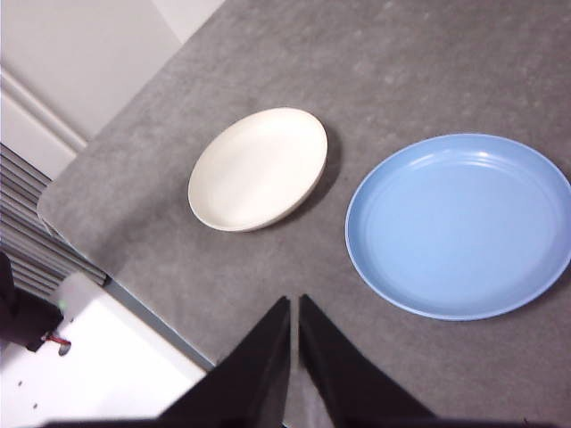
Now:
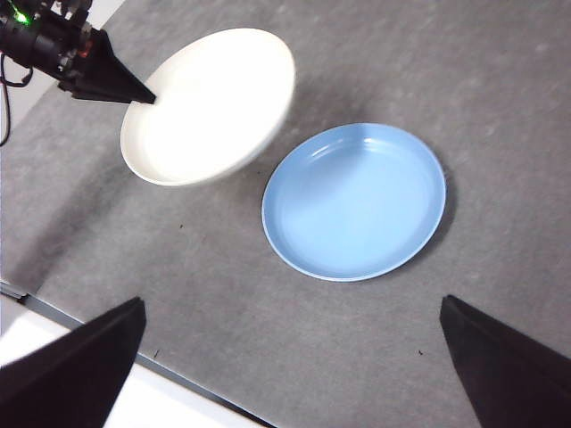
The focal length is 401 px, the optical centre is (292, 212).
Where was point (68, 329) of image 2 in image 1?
[139, 317]
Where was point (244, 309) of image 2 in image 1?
hidden
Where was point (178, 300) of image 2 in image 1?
[247, 306]
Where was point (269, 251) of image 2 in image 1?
[349, 268]
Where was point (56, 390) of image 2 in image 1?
on the gripper
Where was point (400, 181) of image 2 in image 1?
[515, 205]
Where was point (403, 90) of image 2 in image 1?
[528, 98]
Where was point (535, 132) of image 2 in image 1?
out of view
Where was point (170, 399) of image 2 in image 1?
hidden
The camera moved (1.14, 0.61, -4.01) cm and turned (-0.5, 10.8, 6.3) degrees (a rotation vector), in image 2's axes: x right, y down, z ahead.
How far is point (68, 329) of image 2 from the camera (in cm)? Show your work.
Same point in image 1: (139, 317)
Lens distortion: small
With the camera's turn undone = (139, 317) rotated by (0.5, -10.8, -6.3) degrees = (59, 345)
Parallax in y = 345 - 329 = 16 px
Pixels from centre = 345 - 212 = 133 px
Depth = (focal length * move down - pixels from centre * move ahead) / parallax = (401 * 0.61 - 133 * (-4.01)) / 16 = (244.61 - (-533.33)) / 16 = 777.94 / 16 = 48.6 cm
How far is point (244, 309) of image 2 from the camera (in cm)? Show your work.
Same point in image 1: hidden, so can't triangulate
Depth ≈ 43.4 cm
